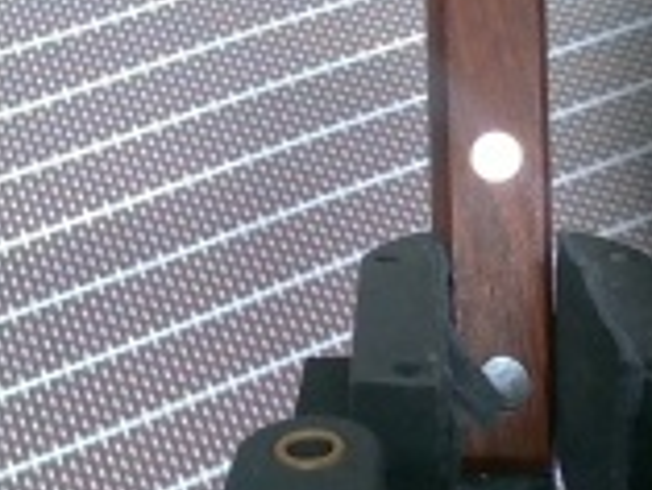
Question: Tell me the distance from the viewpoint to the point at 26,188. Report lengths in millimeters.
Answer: 166 millimeters from the camera.

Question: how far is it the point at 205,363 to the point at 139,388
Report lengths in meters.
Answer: Close to 0.012 meters.

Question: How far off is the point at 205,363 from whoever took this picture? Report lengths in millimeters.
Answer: 153 millimeters or so.

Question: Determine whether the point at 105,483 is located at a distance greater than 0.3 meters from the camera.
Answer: no

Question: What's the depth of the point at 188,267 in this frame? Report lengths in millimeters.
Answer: Maybe 159 millimeters.

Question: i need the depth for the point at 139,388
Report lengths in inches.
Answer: The point at 139,388 sits about 6.0 inches away.

